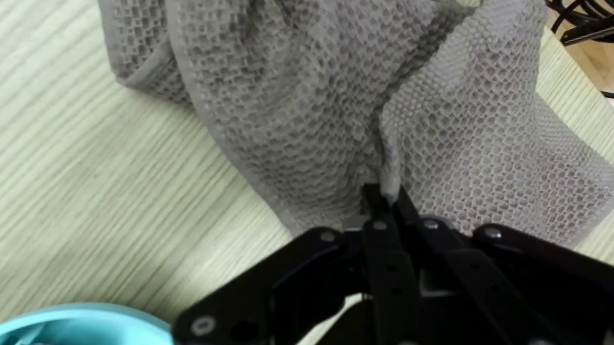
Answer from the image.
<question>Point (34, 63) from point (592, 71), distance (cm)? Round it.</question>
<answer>Approximately 139 centimeters</answer>
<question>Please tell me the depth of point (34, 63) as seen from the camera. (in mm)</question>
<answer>Approximately 168 millimeters</answer>
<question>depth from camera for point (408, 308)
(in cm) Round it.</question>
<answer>Approximately 8 centimeters</answer>
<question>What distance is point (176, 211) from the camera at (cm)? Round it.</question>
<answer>Approximately 19 centimeters</answer>
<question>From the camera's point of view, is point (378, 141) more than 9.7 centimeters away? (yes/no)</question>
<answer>Yes</answer>
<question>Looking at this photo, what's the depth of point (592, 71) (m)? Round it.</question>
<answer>Approximately 1.12 meters</answer>
